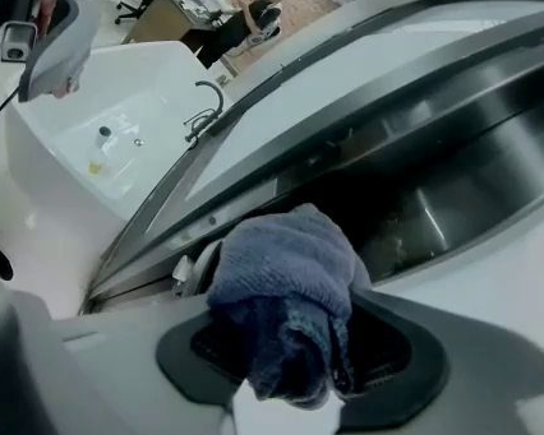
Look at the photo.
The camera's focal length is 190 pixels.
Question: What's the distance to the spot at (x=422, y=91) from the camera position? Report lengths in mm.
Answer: 115 millimeters

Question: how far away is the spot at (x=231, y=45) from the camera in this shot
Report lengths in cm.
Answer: 153.4 centimeters

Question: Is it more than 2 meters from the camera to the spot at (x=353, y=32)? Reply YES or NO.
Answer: NO

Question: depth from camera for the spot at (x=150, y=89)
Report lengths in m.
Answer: 1.335 meters

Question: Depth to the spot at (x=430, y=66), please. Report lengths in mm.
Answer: 107 millimeters

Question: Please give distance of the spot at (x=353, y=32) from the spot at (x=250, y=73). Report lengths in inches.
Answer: 57.4 inches

